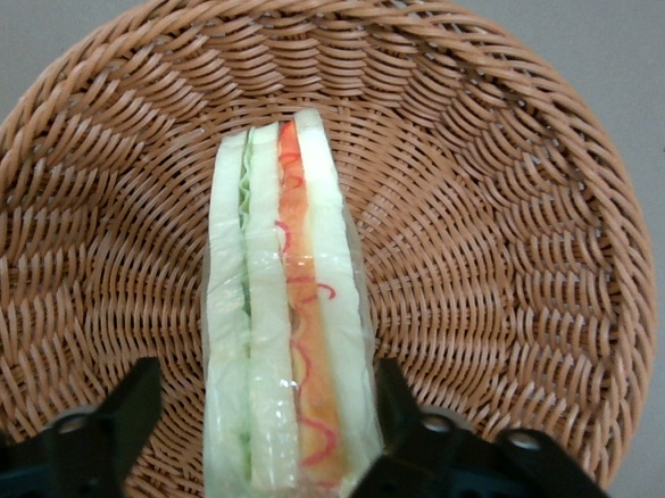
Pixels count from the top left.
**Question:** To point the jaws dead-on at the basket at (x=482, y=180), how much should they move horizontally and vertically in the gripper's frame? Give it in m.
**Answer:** Shift 0.097 m right and 0.068 m up.

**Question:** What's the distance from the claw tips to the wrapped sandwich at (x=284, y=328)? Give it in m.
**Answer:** I estimate 0.040 m.

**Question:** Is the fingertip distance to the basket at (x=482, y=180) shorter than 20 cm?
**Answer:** yep

